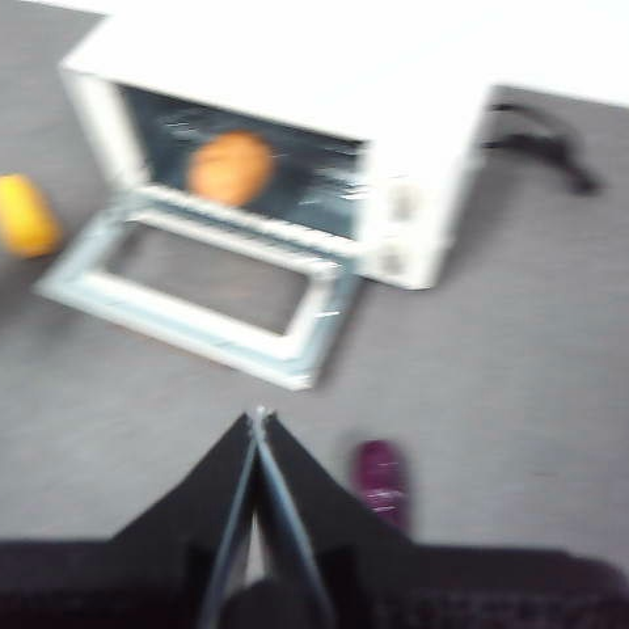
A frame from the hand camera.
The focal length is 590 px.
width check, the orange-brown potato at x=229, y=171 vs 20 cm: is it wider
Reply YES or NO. NO.
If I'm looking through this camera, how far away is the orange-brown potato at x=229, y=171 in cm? 56.4
